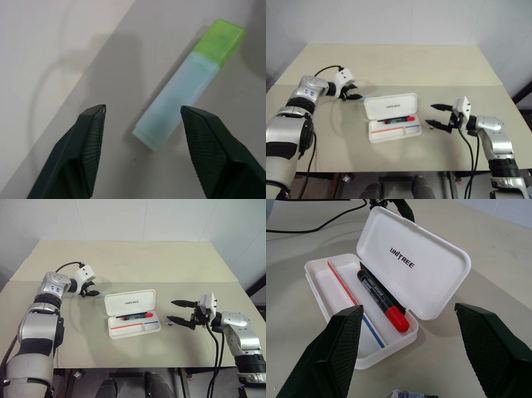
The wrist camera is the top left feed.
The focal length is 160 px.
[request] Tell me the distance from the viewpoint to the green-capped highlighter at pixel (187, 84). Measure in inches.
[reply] 4.6 inches
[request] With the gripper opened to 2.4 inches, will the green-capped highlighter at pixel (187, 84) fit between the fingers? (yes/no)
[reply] yes
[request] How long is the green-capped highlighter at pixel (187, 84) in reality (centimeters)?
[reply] 10.7 centimeters
